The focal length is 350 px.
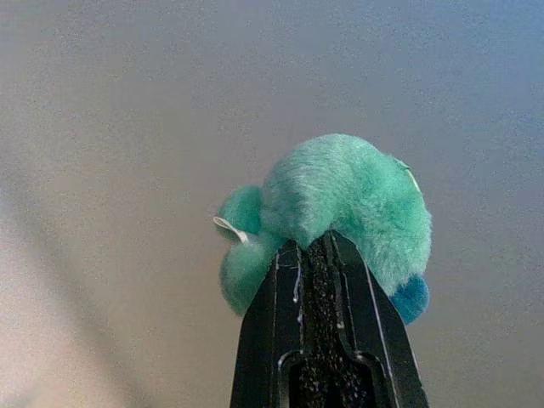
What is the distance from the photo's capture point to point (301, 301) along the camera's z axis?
0.245 feet

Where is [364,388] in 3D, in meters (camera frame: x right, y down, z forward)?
(0.016, 0.032, 0.062)

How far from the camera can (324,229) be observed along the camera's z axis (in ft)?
0.34

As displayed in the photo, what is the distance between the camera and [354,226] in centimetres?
11.1

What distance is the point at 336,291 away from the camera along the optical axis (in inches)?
2.96

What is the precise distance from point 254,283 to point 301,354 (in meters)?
0.04

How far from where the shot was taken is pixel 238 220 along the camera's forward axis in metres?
0.12

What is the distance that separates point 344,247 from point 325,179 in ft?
0.08

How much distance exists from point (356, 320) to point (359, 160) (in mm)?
60

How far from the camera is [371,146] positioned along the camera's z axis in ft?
0.40

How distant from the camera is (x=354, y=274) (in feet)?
0.26

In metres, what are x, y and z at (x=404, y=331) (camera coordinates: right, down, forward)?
(0.026, 0.025, 0.069)

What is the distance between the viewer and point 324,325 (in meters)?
0.07

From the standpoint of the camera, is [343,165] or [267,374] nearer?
[267,374]

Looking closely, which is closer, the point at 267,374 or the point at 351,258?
the point at 267,374

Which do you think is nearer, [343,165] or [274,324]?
[274,324]

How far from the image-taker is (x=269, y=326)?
70 mm

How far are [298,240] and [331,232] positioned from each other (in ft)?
0.03

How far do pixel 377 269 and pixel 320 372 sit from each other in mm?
51

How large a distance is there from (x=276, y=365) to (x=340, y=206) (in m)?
0.06

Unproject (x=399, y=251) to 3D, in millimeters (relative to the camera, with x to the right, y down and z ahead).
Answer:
(41, 15, 112)
